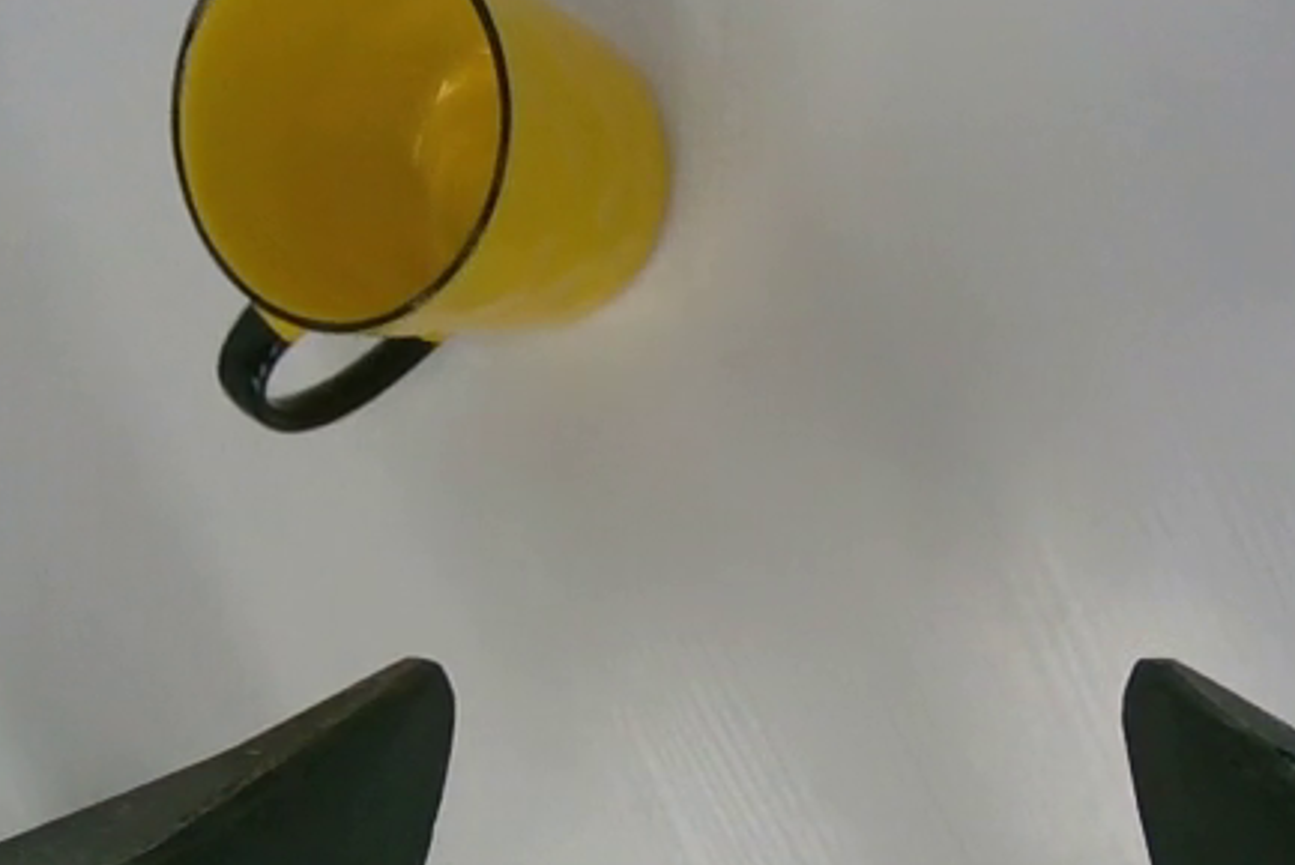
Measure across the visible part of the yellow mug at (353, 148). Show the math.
Real size ≈ 10.4 cm
Endpoints: (193, 217), (606, 42)
Size in pixels = √((606 − 193)² + (217 − 42)²) = 449 px
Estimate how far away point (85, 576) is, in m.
0.399
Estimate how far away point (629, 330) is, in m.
0.323
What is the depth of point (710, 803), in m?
0.333
